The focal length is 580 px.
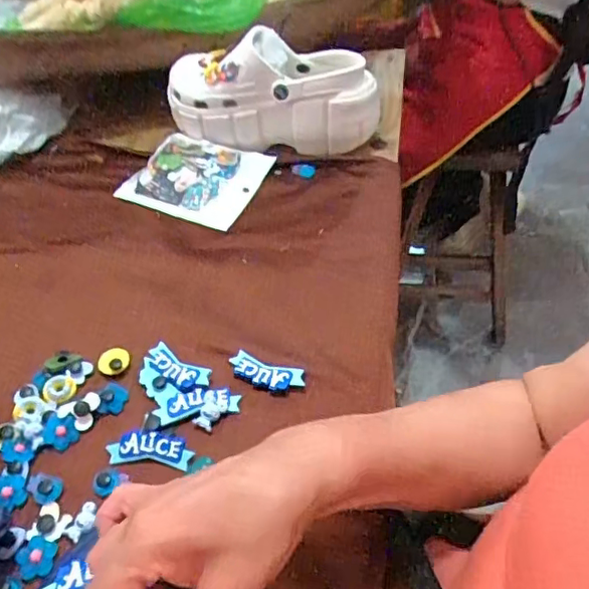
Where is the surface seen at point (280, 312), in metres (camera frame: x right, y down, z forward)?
(-0.012, 0.015, 0.497)

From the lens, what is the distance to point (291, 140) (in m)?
0.625

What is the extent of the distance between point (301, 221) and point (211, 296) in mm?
123

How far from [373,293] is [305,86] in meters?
0.237

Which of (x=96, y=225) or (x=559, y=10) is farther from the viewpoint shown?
(x=559, y=10)

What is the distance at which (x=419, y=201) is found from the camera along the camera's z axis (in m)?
1.091

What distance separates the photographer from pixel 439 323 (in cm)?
126.2

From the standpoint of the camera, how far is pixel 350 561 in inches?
13.78

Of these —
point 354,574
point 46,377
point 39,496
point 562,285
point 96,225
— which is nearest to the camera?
point 354,574

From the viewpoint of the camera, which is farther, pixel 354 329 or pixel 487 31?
pixel 487 31

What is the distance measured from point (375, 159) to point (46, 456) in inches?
16.64

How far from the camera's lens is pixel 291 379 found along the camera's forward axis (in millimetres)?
436

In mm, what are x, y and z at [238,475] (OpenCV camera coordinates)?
(-26, 83, 264)

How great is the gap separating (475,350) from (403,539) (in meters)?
0.937

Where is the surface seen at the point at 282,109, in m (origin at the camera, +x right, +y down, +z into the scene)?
(-0.012, -0.194, 0.603)

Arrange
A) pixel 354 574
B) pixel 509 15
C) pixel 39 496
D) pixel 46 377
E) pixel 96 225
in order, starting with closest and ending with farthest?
1. pixel 354 574
2. pixel 39 496
3. pixel 46 377
4. pixel 96 225
5. pixel 509 15

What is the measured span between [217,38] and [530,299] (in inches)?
34.75

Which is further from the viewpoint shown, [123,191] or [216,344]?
[123,191]

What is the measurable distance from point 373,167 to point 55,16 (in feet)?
1.412

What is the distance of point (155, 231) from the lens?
1.891ft

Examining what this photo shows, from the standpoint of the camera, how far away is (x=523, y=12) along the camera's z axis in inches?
31.07

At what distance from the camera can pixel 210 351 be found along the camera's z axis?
0.472 m

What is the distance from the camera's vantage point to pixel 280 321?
490 millimetres
